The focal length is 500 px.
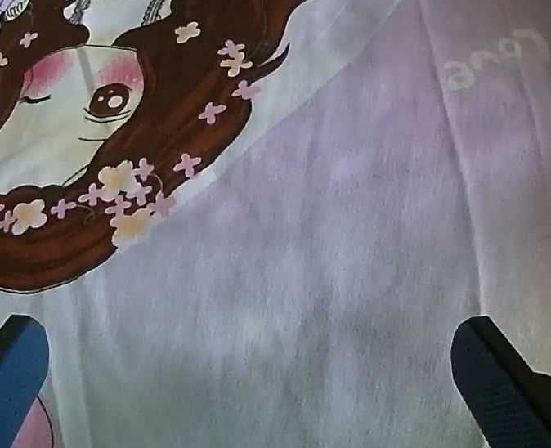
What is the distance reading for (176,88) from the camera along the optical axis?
0.201 m

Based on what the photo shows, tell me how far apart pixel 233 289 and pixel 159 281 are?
0.087 ft

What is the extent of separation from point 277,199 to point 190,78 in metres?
0.068

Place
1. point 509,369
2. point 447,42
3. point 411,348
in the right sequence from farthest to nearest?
point 447,42, point 411,348, point 509,369

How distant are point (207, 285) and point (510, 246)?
103 mm

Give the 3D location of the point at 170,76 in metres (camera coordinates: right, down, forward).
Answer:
(-0.044, -0.062, 0.204)

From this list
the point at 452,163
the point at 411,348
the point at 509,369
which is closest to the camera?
the point at 509,369

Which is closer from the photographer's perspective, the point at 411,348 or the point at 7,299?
the point at 411,348

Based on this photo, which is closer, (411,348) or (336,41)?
(411,348)

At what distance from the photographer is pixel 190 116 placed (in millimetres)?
194

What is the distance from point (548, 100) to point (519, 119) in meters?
0.018

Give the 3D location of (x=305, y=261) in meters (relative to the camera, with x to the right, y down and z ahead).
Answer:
(0.010, 0.012, 0.166)

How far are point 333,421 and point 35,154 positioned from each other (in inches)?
6.29

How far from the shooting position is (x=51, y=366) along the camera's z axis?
0.161 metres

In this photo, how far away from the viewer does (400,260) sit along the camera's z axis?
0.161m

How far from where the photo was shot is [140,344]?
162 mm

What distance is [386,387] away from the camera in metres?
0.147

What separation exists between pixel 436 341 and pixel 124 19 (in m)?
0.199

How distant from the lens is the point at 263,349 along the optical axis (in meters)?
0.157

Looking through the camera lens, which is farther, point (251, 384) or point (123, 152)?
point (123, 152)

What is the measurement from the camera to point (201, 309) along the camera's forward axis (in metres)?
0.164

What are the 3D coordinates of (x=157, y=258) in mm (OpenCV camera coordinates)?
(-41, 13, 173)

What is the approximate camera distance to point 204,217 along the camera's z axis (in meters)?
0.177
